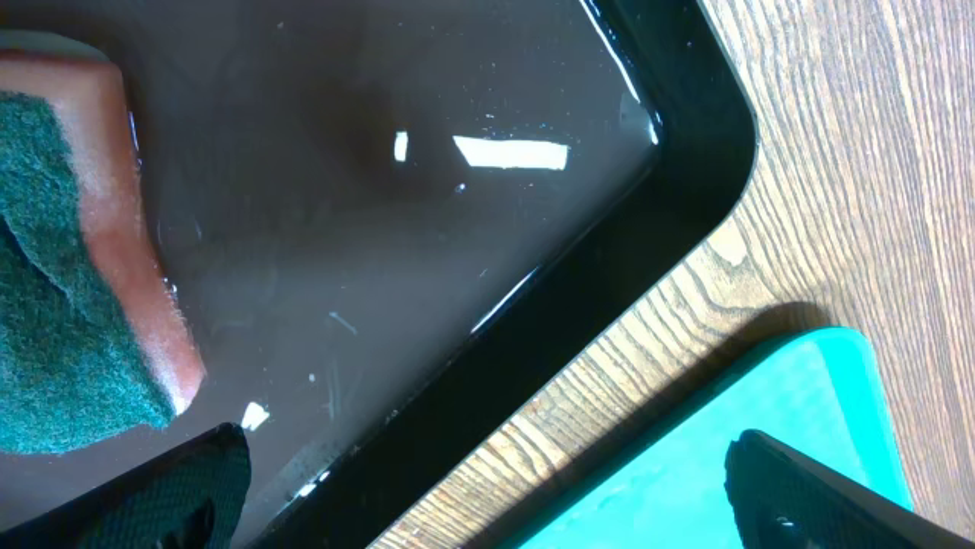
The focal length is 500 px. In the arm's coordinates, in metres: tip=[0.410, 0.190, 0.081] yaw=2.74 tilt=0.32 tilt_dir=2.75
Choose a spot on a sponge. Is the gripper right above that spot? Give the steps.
Sponge: pixel (102, 372)
Spot straight below the gripper: (407, 271)
Offset right in the image ~ -0.083 m
Offset up in the image ~ -0.005 m
Image right, in the arm's axes = (cos(yaw), sin(yaw)) = (cos(2.74), sin(2.74)) = (-0.920, 0.391)
Image up, in the arm's axes = (-sin(yaw), cos(yaw)) = (-0.391, -0.920)
Move = offset right * image right + offset up * image up = -0.083 * (-0.920, 0.391) + (-0.005) * (-0.391, -0.920) = (0.078, -0.028) m
Goal = tip + move = (0.410, 0.190) + (0.078, -0.028) = (0.488, 0.162) m
Distance to move = sqrt(0.078**2 + (-0.028)**2) = 0.083 m
Lined up (within 0.02 m)? 0.083 >= 0.02, so no
